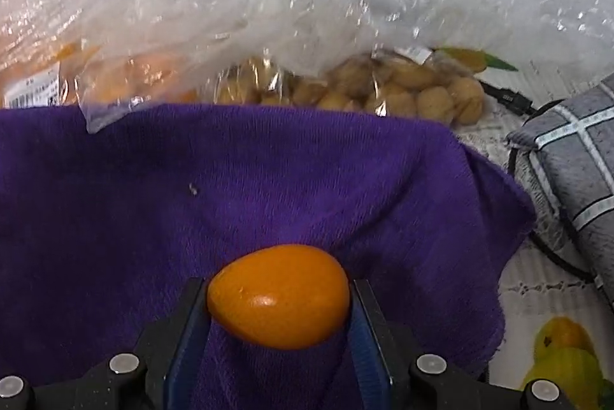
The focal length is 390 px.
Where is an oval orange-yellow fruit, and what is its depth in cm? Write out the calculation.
Location: (281, 295)
Edge pixels: (207, 297), (349, 297)
Size in the image = 349 - 207 = 142 px
True size ≈ 4.1 cm
Depth = focal length * true size / size in the image = 390 * 4.1 / 142 = 11.3 cm
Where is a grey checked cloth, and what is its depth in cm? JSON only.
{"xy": [589, 151], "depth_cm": 14.5}
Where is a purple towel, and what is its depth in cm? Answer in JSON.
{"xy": [62, 238], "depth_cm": 17.4}
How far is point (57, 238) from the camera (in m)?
0.174
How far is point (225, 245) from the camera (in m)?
0.166
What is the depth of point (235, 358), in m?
0.135
